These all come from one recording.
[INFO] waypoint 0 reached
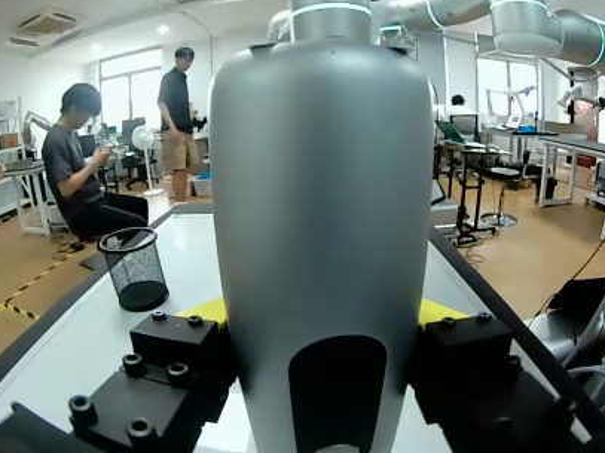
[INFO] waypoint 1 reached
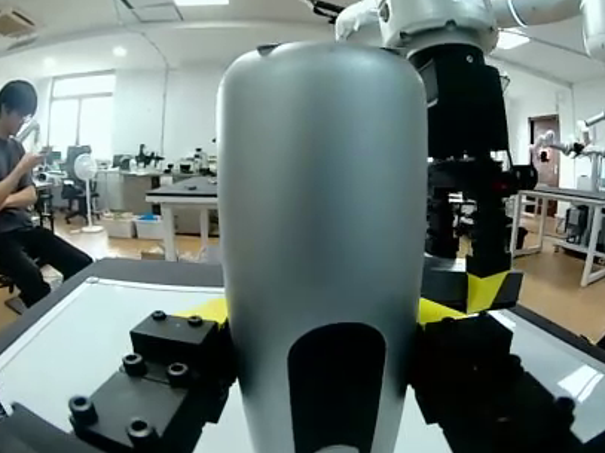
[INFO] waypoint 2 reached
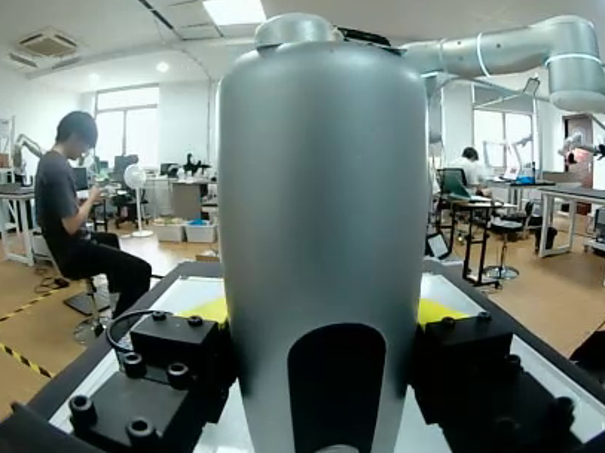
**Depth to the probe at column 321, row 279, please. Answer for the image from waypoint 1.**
0.07 m

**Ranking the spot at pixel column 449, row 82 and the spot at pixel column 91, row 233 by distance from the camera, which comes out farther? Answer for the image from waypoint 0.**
the spot at pixel column 449, row 82

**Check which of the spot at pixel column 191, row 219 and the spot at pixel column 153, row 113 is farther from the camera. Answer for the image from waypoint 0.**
the spot at pixel column 153, row 113

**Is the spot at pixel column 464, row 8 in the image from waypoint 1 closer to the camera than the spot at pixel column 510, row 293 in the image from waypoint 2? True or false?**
true

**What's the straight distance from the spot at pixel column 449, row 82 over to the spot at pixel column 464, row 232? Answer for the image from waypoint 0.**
3.39 m

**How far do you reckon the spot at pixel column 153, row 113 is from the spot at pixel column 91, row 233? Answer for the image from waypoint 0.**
4.45 m

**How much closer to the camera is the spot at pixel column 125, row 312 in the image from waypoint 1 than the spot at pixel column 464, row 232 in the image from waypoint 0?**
1.98 m

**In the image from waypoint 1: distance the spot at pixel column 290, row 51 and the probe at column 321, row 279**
0.05 m

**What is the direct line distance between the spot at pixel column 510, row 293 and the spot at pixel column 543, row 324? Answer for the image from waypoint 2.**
0.57 m

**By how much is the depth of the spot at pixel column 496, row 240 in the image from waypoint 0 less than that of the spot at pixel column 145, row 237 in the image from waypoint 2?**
1.75 m

